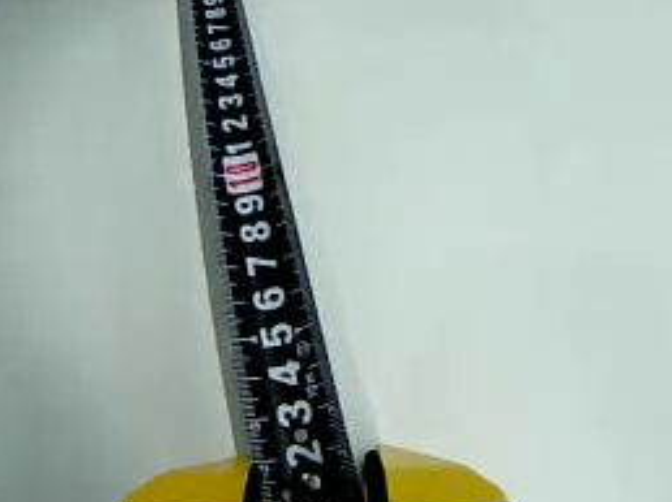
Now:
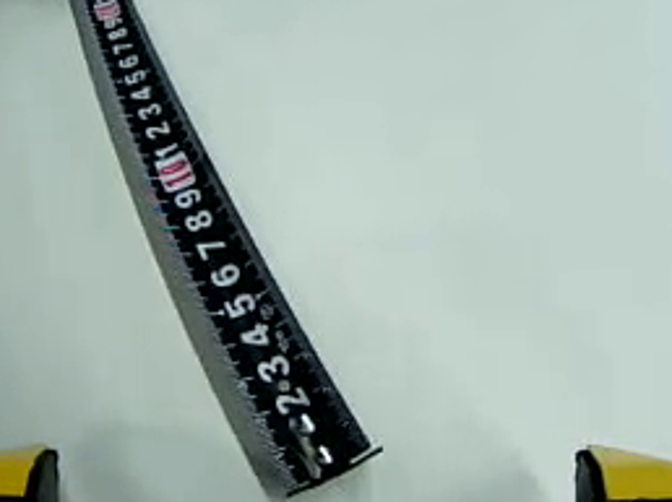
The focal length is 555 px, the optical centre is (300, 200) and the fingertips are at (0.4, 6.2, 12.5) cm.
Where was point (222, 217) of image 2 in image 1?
[281, 233]
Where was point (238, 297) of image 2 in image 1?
[276, 326]
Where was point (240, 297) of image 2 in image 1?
[279, 326]
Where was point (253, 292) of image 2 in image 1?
[294, 324]
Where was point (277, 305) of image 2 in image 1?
[314, 344]
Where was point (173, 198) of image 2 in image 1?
[233, 202]
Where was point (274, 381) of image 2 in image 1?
[292, 427]
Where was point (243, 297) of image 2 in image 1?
[282, 327]
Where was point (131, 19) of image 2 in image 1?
[232, 0]
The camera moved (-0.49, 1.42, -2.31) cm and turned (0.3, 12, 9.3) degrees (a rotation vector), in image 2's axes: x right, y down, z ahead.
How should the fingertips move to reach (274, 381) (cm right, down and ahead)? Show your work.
Same point in image 1: (292, 427)
Lens distortion: too large to triangulate
Depth ≈ 13.3 cm
Right of the camera ≈ -0.6 cm
Down from the camera ≈ 4.5 cm
Offset = (right, down, depth) - fingertips = (-0.6, 4.5, 13.3) - (0.4, 6.2, 12.5) = (-1.0, -1.7, 0.8) cm
Between the fingers? maybe
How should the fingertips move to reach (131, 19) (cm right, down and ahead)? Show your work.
Same point in image 1: (232, 0)
Lens distortion: too large to triangulate
Depth ≈ 21.6 cm
Right of the camera ≈ -7.1 cm
Down from the camera ≈ -7.6 cm
Offset = (right, down, depth) - fingertips = (-7.1, -7.6, 21.6) - (0.4, 6.2, 12.5) = (-7.5, -13.8, 9.1) cm
Between the fingers? no
